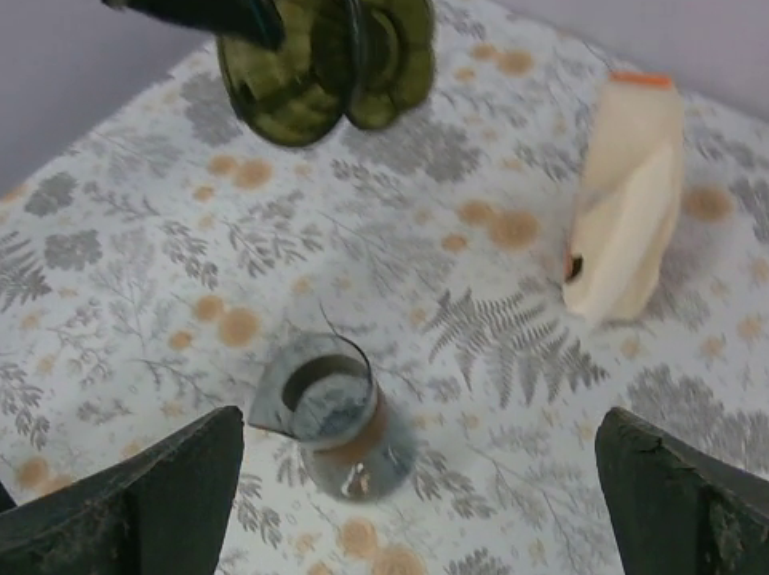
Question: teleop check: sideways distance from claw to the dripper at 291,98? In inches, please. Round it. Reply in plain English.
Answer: For the dripper at 291,98: 3 in to the left.

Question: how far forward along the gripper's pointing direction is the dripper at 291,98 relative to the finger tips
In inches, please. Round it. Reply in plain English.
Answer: 10 in forward.

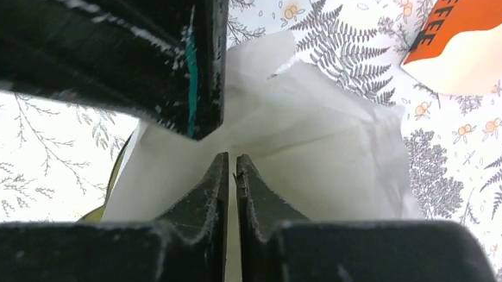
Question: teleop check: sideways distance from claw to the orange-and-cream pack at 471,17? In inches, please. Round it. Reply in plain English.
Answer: For the orange-and-cream pack at 471,17: 8 in to the right.

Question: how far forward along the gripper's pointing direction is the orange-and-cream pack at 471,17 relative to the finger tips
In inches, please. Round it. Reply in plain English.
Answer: 7 in forward.

